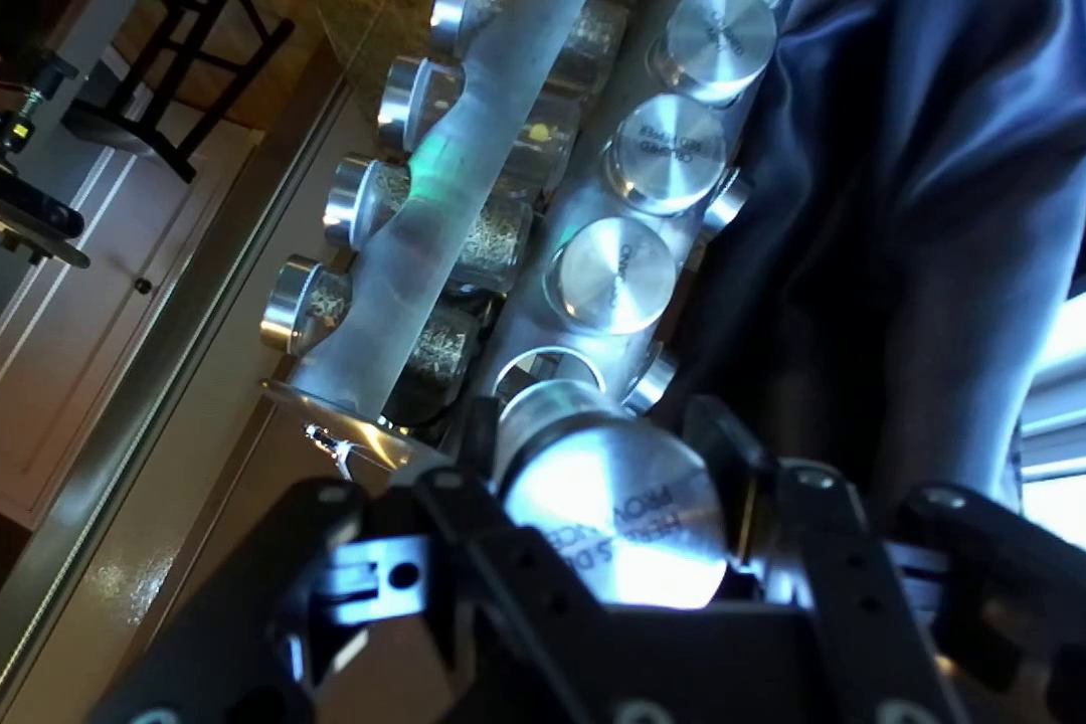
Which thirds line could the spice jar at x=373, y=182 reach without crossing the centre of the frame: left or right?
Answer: left
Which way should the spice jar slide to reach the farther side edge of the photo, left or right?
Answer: right
